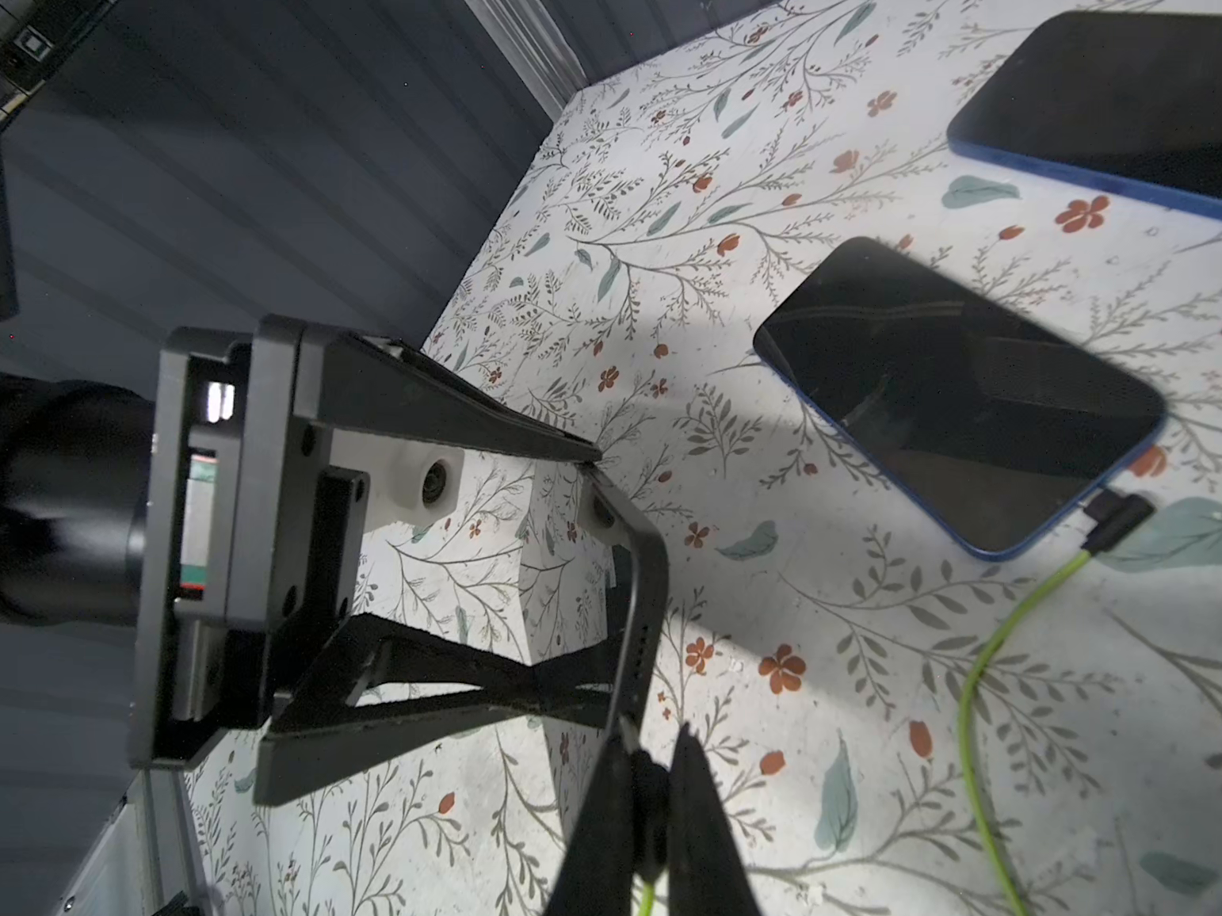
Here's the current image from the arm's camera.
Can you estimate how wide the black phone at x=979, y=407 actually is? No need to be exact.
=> 7 cm
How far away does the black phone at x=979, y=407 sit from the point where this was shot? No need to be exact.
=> 19 cm
